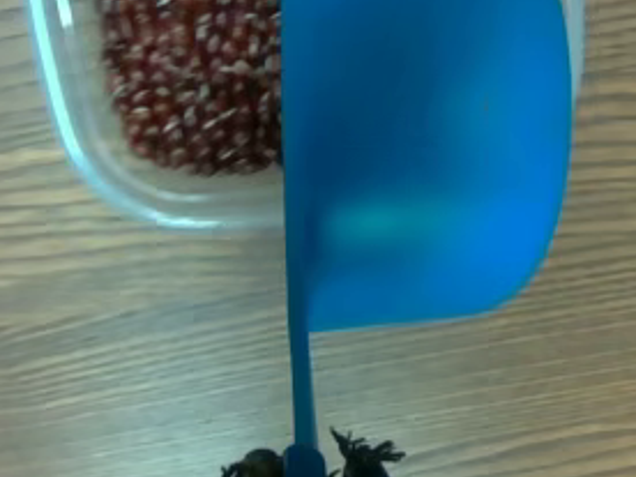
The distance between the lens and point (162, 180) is 24.2cm.
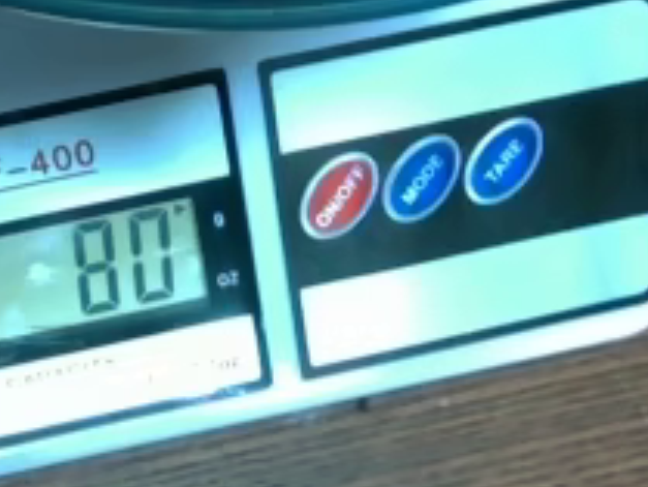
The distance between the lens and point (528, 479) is 21.4cm.
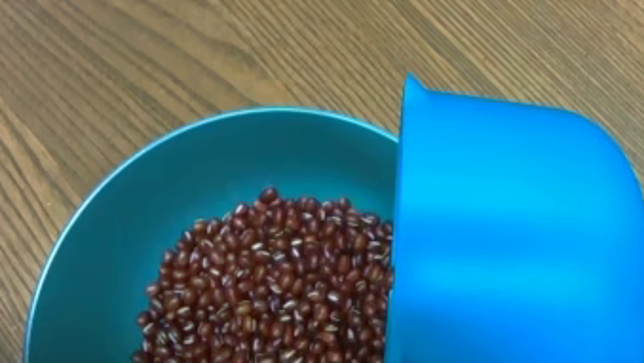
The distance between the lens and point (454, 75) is 35.0cm.
